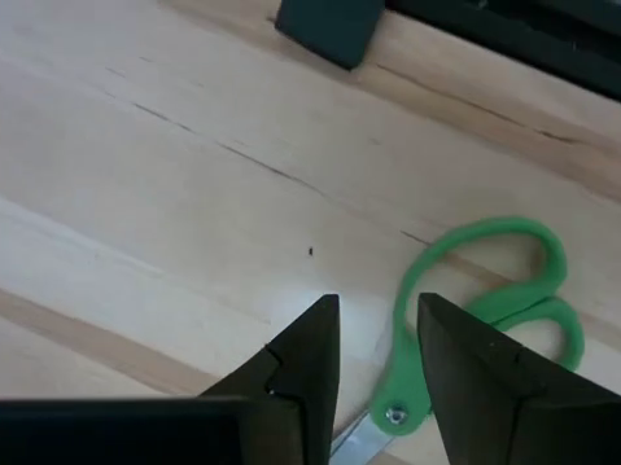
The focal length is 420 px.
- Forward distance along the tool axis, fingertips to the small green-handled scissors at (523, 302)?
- 1.4 cm along the approach axis.
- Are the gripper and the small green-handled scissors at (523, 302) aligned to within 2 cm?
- No.
